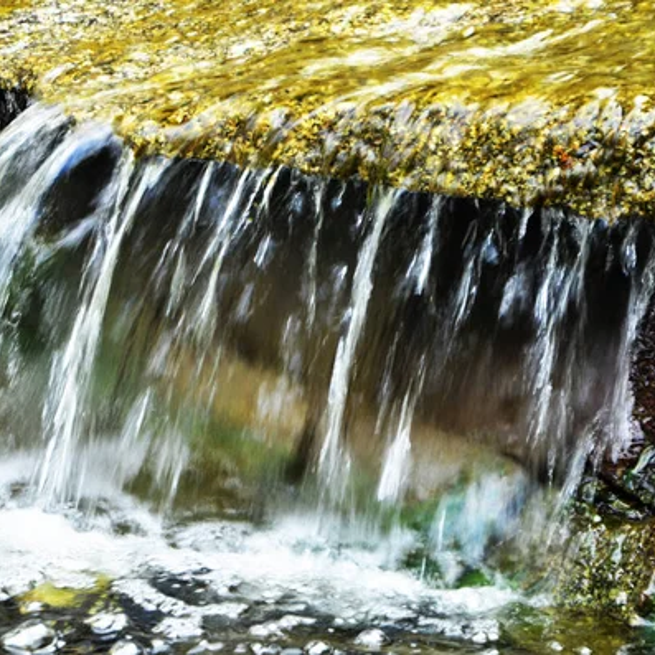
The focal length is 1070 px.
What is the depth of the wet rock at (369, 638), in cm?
331.4
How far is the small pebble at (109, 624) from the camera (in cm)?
336.3
